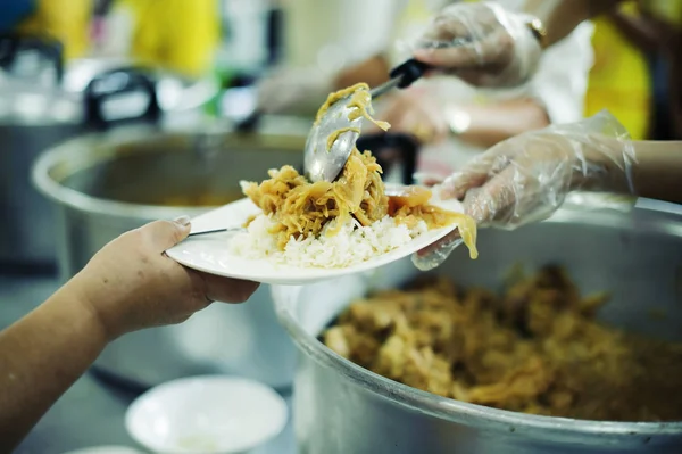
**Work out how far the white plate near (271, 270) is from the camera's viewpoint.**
0.730 m

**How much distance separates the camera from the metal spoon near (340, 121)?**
0.779 m

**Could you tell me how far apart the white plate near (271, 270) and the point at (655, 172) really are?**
0.372 m

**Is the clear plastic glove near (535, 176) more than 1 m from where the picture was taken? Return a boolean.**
False

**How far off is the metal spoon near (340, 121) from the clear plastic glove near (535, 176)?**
0.188 m

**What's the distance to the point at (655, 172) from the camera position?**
0.851 m

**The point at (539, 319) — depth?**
1.018 m

